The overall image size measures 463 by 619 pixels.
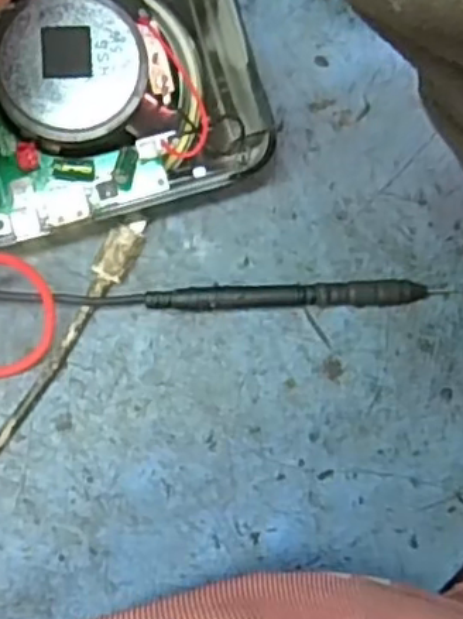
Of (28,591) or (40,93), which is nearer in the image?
(40,93)

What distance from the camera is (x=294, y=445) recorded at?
30.1cm

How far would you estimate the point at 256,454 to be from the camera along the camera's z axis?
0.983ft

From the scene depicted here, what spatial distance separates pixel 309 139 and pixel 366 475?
0.123 m

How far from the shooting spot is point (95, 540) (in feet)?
0.958

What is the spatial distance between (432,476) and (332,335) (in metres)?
0.062

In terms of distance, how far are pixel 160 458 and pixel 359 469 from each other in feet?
0.234

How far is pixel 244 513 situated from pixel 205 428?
3.2 cm

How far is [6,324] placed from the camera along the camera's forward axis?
28.9 centimetres

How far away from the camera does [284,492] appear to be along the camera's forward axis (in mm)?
301

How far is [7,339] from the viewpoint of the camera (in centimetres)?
29.0

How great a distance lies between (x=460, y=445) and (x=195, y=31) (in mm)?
179

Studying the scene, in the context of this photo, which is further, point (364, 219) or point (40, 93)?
point (364, 219)

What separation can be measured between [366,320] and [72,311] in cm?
10.6

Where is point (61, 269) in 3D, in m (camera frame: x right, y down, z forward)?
(-0.060, -0.014, 0.294)

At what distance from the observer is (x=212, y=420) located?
0.298 metres

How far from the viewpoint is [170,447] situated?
11.65 inches

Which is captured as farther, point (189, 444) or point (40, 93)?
point (189, 444)

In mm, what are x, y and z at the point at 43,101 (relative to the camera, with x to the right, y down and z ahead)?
(-58, -64, 253)

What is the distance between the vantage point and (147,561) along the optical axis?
29.4 cm

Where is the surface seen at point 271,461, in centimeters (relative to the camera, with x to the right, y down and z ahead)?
(1.4, 5.3, 30.0)
